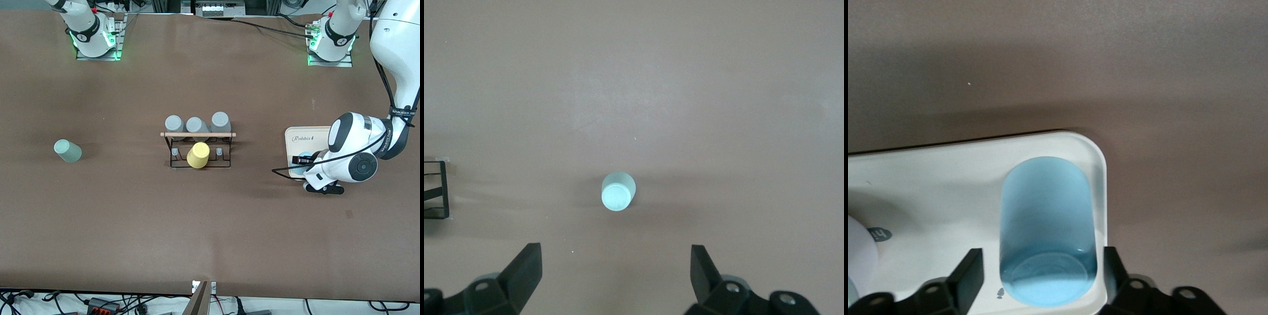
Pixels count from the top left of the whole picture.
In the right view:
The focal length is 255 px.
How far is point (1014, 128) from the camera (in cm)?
19.0
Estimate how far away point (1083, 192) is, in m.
0.182
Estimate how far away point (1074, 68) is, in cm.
17.5
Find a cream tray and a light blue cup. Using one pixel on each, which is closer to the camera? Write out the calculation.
Cream tray: at (933, 190), depth: about 20.4 cm
Light blue cup: at (1045, 229), depth: about 13.8 cm
Compare the depths: 13.8 < 20.4
Closer to the camera: light blue cup
